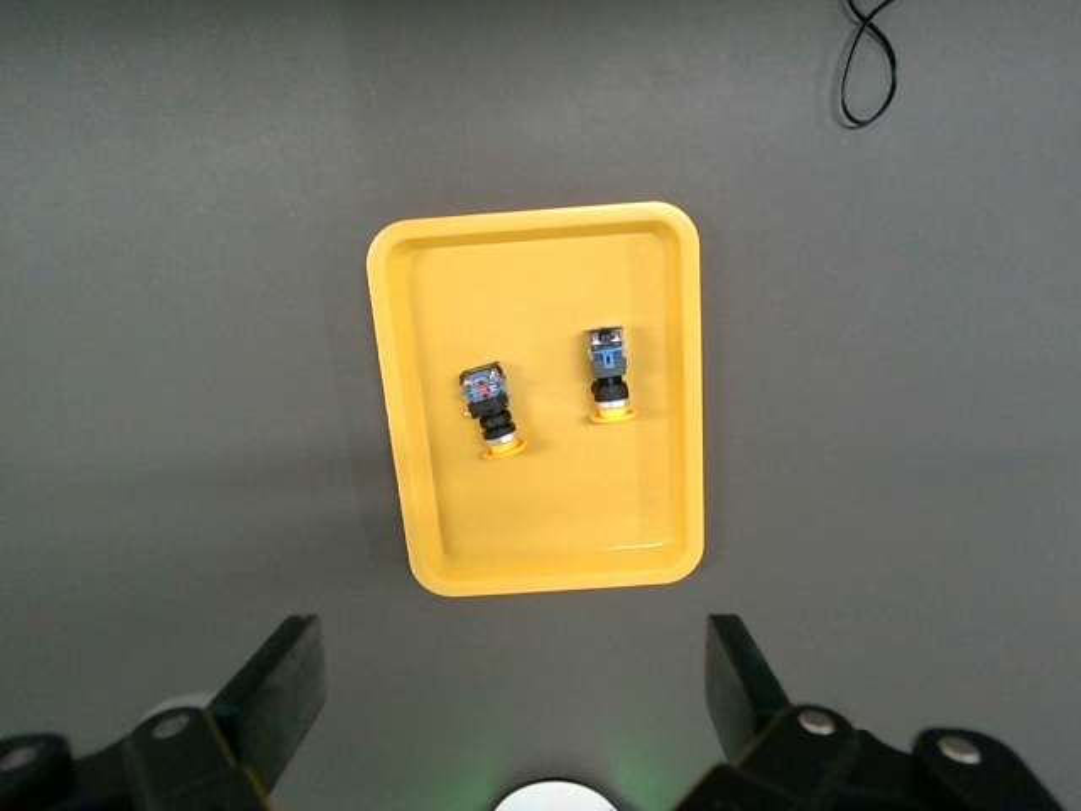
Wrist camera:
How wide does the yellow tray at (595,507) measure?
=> approx. 26.3 centimeters
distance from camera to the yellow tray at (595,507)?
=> approx. 60.2 centimeters
